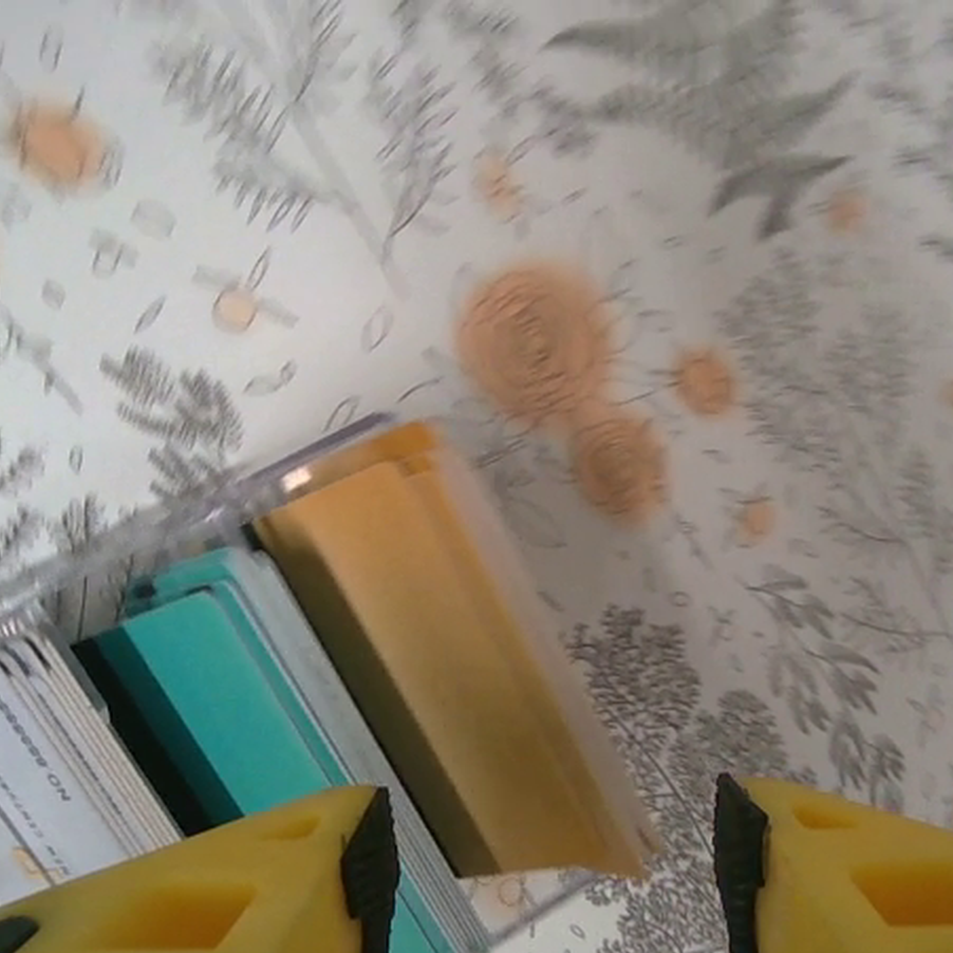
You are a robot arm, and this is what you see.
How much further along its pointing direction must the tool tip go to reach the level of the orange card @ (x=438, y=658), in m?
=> 0.053
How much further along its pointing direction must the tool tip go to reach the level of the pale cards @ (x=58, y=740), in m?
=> 0.037
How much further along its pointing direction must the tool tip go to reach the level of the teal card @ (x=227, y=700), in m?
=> 0.046
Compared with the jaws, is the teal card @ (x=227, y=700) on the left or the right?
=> left
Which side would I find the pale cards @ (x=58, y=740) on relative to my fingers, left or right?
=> left
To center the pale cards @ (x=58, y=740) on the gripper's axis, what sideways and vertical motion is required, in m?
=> left 0.082 and down 0.020
